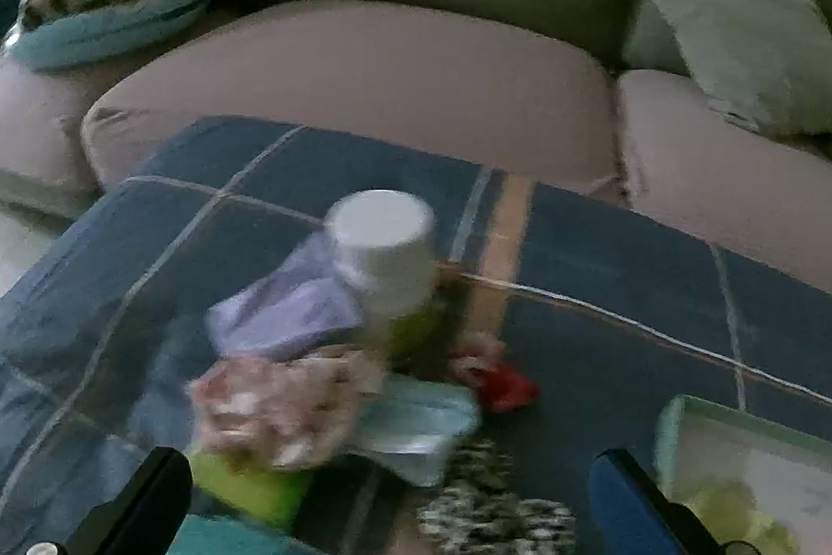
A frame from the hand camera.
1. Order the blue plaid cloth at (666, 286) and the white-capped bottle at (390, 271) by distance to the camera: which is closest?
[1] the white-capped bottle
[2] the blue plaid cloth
1
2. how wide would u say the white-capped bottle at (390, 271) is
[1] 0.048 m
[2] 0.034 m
1
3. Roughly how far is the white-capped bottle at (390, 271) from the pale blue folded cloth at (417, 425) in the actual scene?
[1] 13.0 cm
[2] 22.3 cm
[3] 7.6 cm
3
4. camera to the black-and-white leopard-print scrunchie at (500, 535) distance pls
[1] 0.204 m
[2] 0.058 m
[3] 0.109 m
1
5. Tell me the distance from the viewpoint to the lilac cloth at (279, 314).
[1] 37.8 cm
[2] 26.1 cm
2
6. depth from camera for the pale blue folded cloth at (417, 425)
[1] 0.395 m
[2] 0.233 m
2
